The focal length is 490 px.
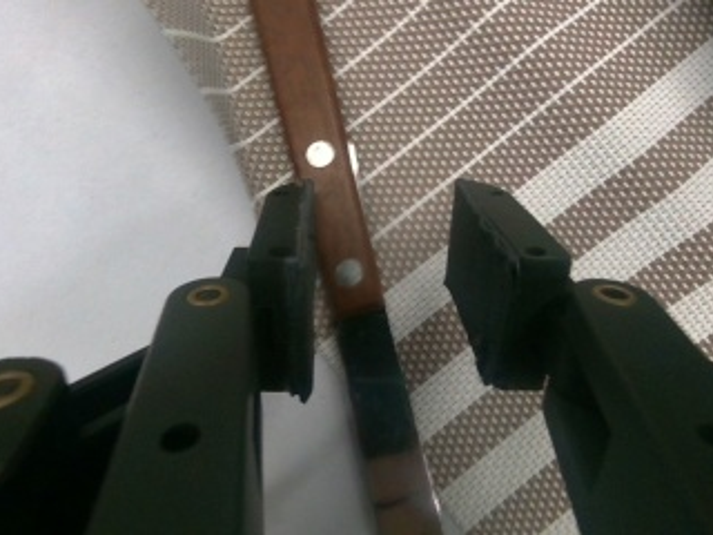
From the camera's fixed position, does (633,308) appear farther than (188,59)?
No

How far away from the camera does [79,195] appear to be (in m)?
0.12

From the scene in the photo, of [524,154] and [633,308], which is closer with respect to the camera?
[633,308]

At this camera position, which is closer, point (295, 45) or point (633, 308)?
point (633, 308)

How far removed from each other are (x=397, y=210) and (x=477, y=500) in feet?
0.23

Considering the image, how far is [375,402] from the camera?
10.9 cm

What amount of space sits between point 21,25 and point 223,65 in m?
0.05

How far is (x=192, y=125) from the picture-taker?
118 millimetres

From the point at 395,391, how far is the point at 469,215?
0.04 meters

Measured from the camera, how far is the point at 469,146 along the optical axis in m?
0.12

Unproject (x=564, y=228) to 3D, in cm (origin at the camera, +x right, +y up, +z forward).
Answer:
(5.0, 0.9, 11.6)

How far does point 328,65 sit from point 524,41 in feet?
0.16

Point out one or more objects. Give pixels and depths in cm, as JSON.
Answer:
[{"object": "knife", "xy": [342, 237], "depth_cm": 10.4}]

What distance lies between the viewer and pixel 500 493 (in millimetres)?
114

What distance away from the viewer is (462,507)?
0.11m

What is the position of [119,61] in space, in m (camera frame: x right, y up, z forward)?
(-0.059, 0.051, 0.119)

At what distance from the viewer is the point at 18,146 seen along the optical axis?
118mm

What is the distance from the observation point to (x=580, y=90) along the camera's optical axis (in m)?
0.12
